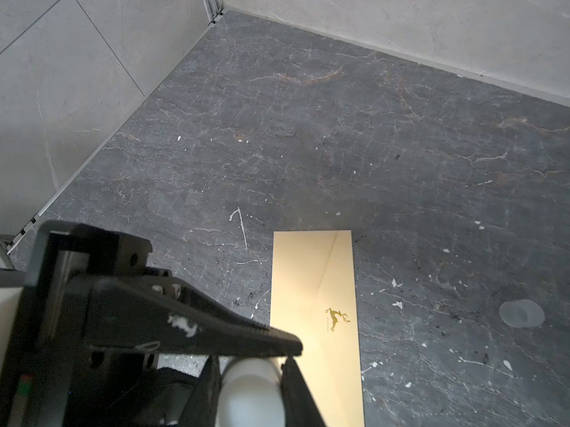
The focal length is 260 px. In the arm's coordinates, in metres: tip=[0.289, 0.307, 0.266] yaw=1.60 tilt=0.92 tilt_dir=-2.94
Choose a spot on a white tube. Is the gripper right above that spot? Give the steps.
White tube: at (247, 410)
Going straight down, the gripper lands at: (250, 369)
Offset right in the picture ≈ 0.003 m
Offset up in the picture ≈ -0.009 m
Picture right, in the arm's axes = (cos(yaw), sin(yaw)) = (cos(1.60), sin(1.60)) = (-0.029, 1.000)
Picture up, in the arm's axes = (-sin(yaw), cos(yaw)) = (-1.000, -0.029)
Move = offset right × picture right + offset up × picture up = 0.003 × (-0.029, 1.000) + (-0.009) × (-1.000, -0.029) = (0.009, 0.003) m
Goal = tip + move = (0.289, 0.307) + (0.009, 0.003) = (0.298, 0.310) m
Distance to move = √(0.009² + 0.003²) = 0.009 m
Lined up (within 0.02 m)? 0.009 < 0.02, so yes
